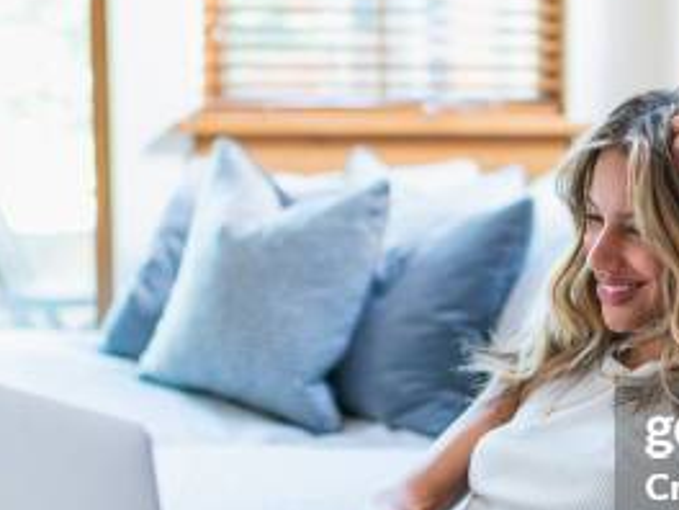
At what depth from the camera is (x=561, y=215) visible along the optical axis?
322 centimetres

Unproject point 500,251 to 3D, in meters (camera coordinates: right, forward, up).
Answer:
(0.29, 3.13, 0.01)

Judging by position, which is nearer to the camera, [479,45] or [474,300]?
[474,300]

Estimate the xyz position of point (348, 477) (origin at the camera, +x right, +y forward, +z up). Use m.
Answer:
(0.01, 2.73, -0.35)

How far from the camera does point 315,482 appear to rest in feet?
8.88

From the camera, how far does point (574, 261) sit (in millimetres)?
1901

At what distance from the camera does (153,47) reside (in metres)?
4.33

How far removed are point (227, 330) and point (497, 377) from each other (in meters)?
1.38

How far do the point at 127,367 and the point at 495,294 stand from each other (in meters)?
0.85

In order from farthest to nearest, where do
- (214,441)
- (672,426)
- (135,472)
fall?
(214,441)
(672,426)
(135,472)

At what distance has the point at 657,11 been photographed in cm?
428

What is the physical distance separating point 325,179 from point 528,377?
1.90 m

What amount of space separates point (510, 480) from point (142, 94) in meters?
2.75

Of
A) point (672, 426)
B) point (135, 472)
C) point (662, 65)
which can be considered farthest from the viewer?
point (662, 65)

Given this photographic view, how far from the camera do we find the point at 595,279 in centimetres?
187

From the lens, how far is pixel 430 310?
3.11 metres

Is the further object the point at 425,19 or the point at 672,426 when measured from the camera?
the point at 425,19

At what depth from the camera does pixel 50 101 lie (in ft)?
14.9

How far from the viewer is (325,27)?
437cm

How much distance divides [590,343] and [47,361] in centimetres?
188

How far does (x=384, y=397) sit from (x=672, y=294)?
1.41 meters

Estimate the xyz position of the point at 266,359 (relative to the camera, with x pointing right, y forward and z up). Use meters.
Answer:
(-0.13, 3.19, -0.19)

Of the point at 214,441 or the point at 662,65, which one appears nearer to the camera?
the point at 214,441
